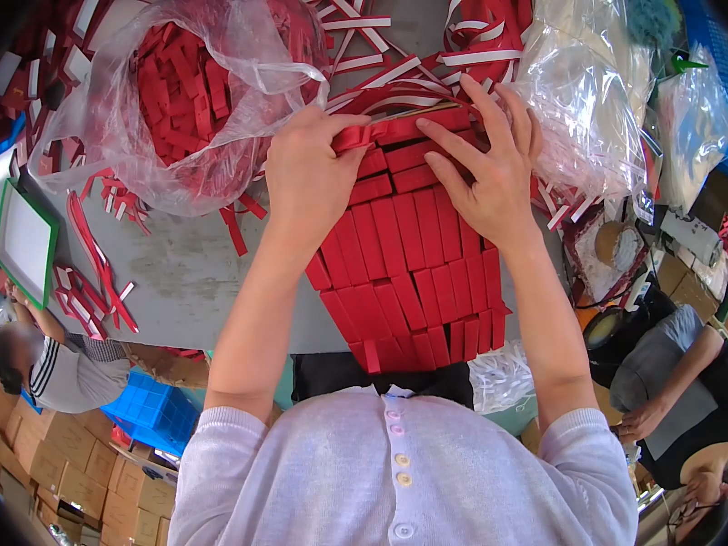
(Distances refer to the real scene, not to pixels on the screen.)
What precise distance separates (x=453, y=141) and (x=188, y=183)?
0.278 metres

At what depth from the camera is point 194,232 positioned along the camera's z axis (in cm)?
38.1

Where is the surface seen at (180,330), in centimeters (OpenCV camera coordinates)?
(-39.5, 12.1, 50.3)

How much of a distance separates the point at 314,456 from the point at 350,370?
23.9 centimetres

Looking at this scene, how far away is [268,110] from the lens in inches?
8.77

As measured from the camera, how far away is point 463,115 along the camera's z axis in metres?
0.222

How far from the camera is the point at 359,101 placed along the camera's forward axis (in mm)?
242

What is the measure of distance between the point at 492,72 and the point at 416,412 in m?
0.345

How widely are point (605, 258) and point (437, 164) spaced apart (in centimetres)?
39.9

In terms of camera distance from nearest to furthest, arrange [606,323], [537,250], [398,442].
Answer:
[398,442]
[537,250]
[606,323]

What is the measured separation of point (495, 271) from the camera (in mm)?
319

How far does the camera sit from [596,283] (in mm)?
400

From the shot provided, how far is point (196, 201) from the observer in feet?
0.861

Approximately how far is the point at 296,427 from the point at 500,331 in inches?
12.16

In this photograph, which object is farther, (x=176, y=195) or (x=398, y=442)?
(x=176, y=195)

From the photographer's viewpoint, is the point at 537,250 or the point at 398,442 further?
the point at 537,250

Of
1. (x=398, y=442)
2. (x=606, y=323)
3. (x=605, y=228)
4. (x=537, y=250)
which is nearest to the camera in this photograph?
(x=398, y=442)

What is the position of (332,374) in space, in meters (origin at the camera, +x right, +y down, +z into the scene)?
(-0.052, 0.166, 0.440)

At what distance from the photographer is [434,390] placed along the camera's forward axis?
37.7cm

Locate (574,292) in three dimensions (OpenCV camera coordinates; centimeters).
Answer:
(40.8, 3.6, 43.4)

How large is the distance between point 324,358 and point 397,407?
266 millimetres

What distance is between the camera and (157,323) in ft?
1.624
